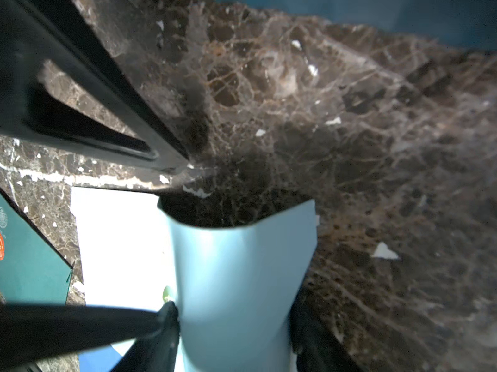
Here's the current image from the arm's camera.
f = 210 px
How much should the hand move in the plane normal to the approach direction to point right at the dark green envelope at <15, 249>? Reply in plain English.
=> To line the gripper up with the dark green envelope at <15, 249> in its own frame, it should move 21.8 centimetres to the left and 5.7 centimetres down.
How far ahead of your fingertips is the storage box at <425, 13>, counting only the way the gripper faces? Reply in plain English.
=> To be level with the storage box at <425, 13>, the gripper must still advance 2.1 centimetres.
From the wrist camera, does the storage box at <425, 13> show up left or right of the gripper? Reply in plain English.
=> To line up with the storage box at <425, 13>, the gripper must shift right.
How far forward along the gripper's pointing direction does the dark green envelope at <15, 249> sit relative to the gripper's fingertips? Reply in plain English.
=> For the fingertips to be even with the dark green envelope at <15, 249>, the arm must advance 9.8 centimetres.
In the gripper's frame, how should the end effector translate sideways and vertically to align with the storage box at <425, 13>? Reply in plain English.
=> Aligning the claw with the storage box at <425, 13> in the tool frame takes 6.0 centimetres to the right and 10.4 centimetres up.
